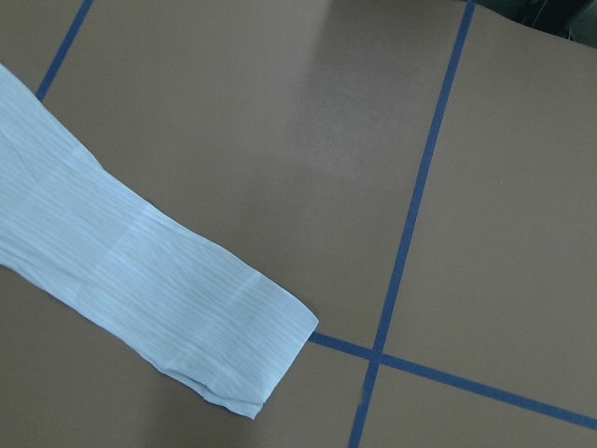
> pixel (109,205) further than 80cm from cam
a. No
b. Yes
a
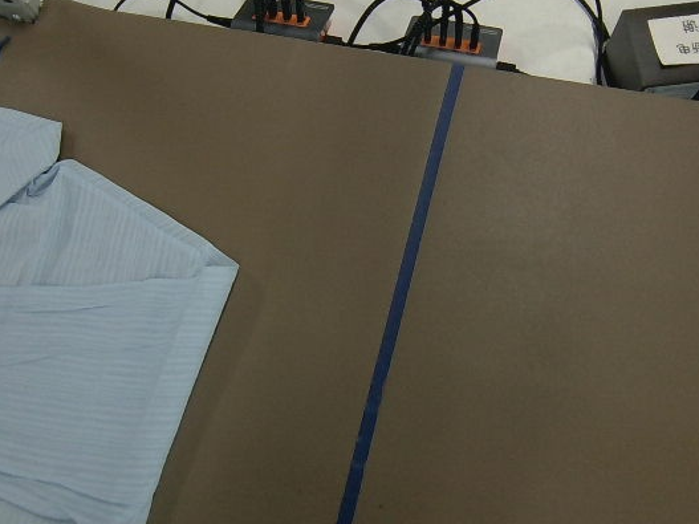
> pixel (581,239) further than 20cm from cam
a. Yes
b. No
a
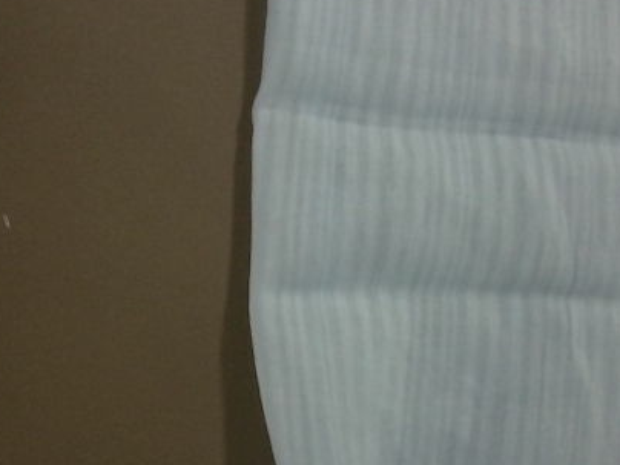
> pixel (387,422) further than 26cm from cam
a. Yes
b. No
b
